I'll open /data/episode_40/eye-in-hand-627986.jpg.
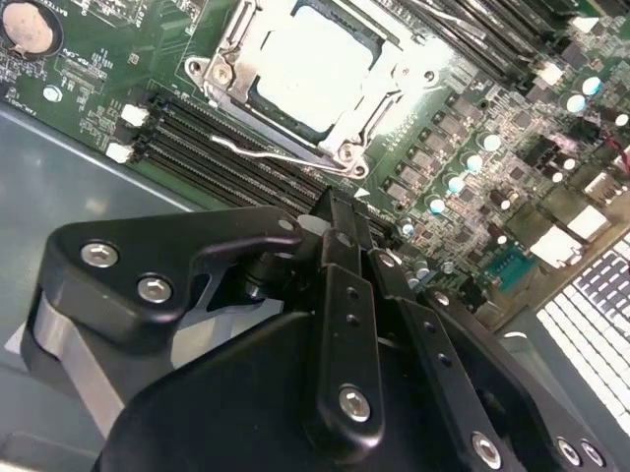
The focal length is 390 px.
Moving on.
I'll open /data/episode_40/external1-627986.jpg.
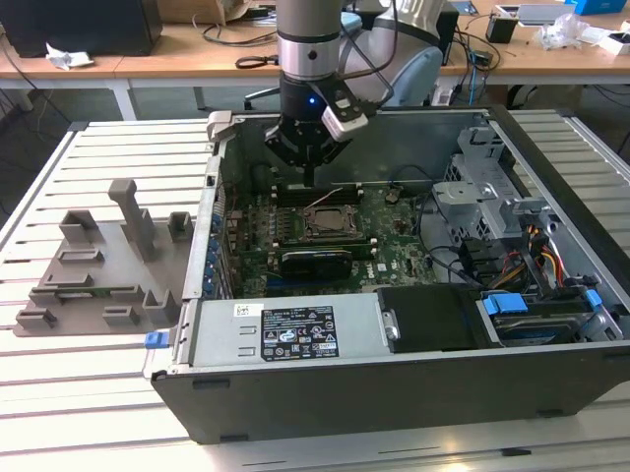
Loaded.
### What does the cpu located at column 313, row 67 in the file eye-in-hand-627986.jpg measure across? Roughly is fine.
Just about 47 mm.

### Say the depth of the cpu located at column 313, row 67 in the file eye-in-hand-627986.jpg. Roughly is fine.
It's roughly 175 mm from the lens.

